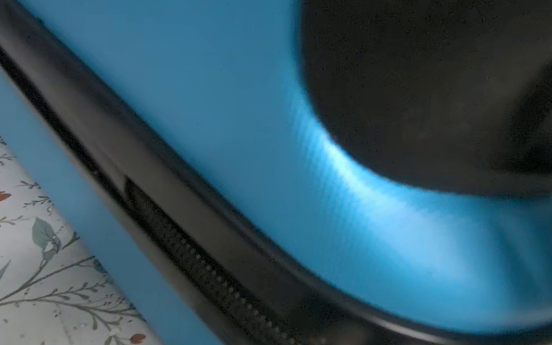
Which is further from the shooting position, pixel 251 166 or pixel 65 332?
pixel 65 332

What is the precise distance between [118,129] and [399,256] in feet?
0.20

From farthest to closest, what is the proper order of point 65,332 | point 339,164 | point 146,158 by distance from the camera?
point 65,332 → point 146,158 → point 339,164

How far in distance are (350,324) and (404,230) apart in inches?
0.69

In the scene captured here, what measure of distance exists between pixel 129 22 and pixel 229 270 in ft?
0.16

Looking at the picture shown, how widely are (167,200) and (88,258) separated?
0.14 m

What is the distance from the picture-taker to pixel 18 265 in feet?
0.60

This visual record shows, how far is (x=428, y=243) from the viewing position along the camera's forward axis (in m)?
0.06

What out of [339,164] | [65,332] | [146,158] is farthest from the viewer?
[65,332]

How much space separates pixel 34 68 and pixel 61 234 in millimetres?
125

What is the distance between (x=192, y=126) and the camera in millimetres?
72

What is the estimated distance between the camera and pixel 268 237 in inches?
2.69

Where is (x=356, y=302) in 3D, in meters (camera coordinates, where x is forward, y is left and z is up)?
(0.063, -0.013, -0.020)

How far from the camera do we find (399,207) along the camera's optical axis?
2.36 inches

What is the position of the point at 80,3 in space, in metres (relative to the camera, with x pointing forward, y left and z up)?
(0.085, 0.041, 0.033)

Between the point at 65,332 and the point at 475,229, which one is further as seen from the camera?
the point at 65,332

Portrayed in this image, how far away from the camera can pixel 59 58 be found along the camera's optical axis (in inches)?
3.71

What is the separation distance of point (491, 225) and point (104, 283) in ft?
0.59

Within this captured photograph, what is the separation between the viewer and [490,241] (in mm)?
62

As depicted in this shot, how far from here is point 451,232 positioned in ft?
0.20

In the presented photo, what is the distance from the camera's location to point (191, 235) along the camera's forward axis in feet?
0.26

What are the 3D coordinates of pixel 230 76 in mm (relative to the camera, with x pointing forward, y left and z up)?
(62, 7, 14)
